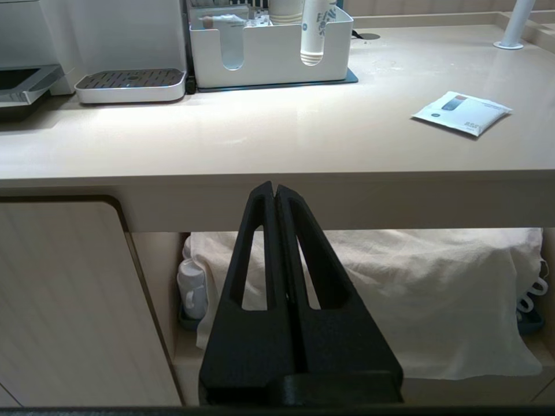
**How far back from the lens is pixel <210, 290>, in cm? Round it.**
77

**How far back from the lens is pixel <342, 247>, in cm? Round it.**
81

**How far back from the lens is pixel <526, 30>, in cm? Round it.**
91

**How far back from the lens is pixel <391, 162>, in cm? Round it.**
49

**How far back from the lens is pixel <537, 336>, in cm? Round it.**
86

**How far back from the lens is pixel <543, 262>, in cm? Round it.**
84

